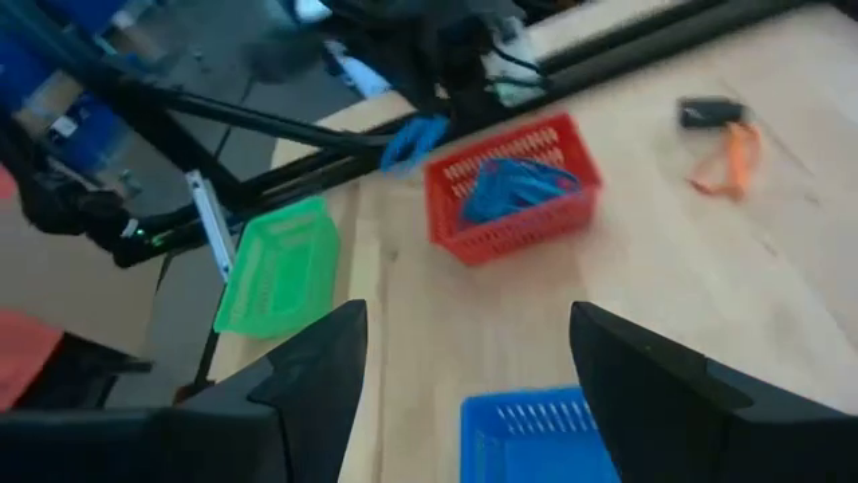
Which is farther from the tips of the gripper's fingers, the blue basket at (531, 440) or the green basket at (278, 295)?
the green basket
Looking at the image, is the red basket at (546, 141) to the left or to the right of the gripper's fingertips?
right
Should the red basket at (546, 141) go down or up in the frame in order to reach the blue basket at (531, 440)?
down
